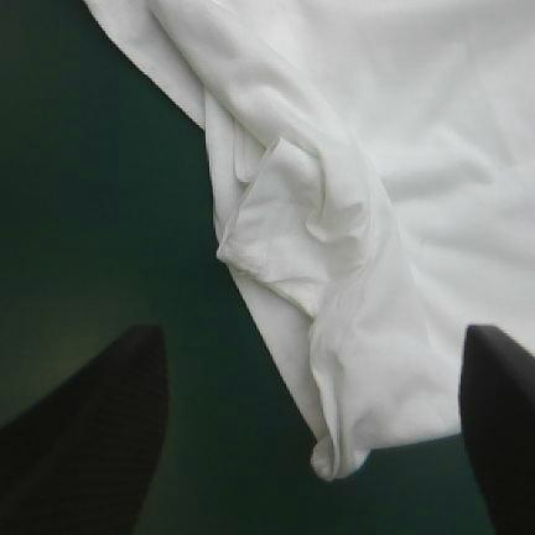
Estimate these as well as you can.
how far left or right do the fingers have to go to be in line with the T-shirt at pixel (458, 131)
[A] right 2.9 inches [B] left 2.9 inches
A
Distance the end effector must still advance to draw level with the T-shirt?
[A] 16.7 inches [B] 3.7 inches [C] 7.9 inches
C
